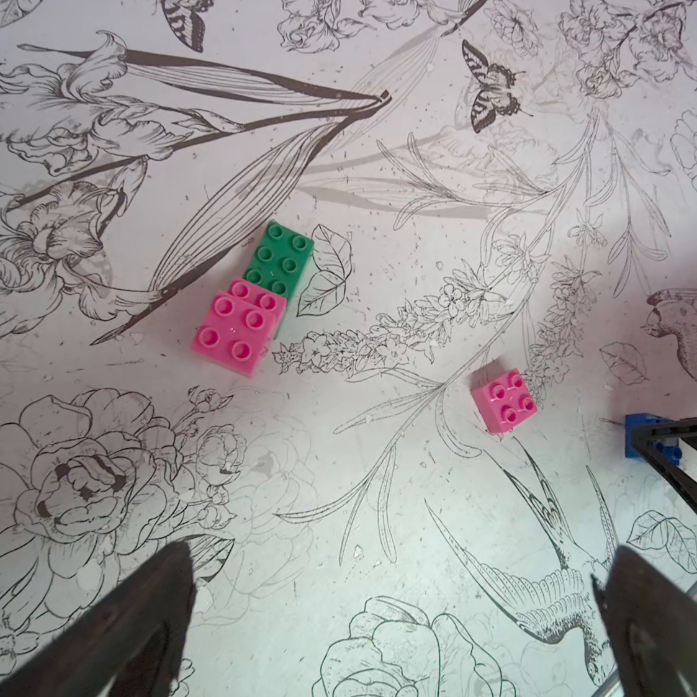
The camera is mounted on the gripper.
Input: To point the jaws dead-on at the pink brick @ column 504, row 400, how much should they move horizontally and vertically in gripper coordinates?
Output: Right: 7.0 centimetres, then down: 7.9 centimetres.
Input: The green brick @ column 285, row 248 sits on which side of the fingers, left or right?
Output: Left.
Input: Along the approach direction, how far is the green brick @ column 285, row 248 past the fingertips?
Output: Approx. 19.8 centimetres.
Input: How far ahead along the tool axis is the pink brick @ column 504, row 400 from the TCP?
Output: Approx. 17.1 centimetres.
